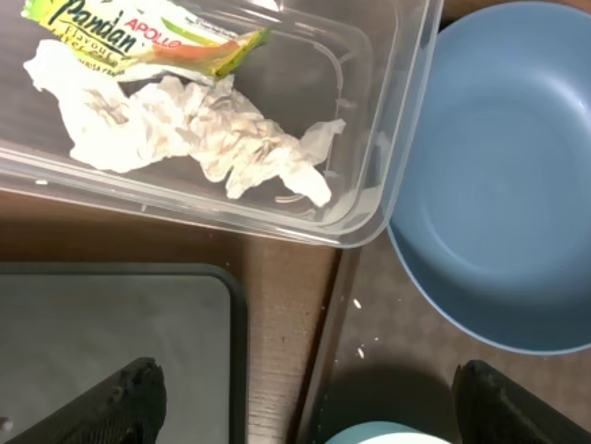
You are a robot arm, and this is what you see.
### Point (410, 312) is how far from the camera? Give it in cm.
about 28.2 centimeters

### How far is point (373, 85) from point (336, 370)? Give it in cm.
about 18.2 centimeters

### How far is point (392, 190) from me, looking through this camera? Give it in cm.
about 17.8 centimeters

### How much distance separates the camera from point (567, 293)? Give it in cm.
about 28.1 centimeters

